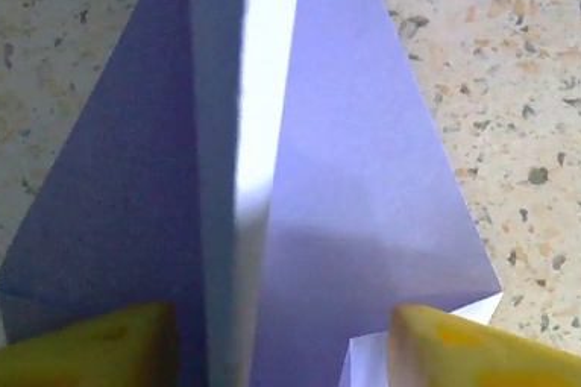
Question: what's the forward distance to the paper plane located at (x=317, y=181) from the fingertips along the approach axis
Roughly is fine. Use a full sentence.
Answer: Measured along the approach axis, the fingertips are short of the paper plane located at (x=317, y=181) by 0.02 meters.

